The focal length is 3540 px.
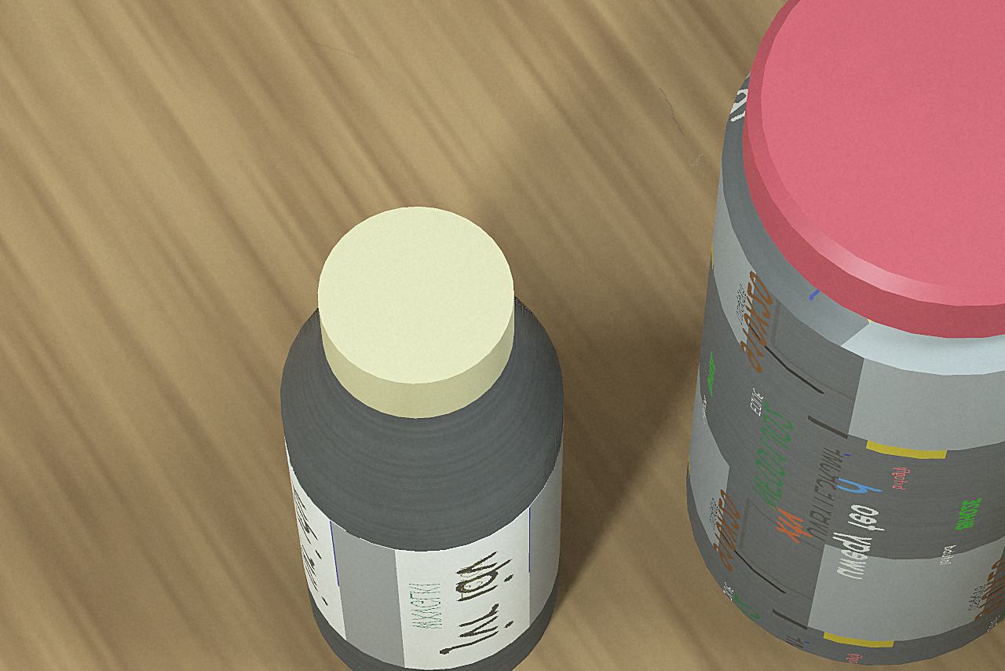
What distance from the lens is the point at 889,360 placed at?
20.56 inches

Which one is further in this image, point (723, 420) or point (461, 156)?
point (461, 156)

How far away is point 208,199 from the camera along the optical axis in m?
0.68

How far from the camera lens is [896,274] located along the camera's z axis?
0.51 metres

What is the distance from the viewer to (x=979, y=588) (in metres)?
0.61

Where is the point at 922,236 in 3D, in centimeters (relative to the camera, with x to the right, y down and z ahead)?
(6.0, -1.4, 50.9)

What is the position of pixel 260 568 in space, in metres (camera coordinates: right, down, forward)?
(-0.045, 0.043, 0.651)

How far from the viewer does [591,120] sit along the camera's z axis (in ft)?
2.27

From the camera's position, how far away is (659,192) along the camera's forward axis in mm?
684

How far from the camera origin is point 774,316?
1.748 ft

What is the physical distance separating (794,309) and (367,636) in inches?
5.05

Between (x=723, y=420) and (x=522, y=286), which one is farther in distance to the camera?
(x=522, y=286)

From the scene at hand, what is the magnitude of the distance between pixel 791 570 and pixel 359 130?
138 millimetres

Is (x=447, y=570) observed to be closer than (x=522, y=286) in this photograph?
Yes

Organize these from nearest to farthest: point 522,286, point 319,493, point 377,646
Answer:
point 319,493 < point 377,646 < point 522,286

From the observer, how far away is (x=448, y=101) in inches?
27.25

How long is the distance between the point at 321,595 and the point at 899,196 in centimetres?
15.6

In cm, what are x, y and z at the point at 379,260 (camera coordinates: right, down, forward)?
(-1.9, -1.2, 54.4)

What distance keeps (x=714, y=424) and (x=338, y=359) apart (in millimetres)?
82

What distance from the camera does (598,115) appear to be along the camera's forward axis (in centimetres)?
69.1

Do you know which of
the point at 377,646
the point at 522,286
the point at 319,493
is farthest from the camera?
the point at 522,286

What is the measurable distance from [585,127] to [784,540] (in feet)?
0.40

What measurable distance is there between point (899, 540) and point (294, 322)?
0.469 feet
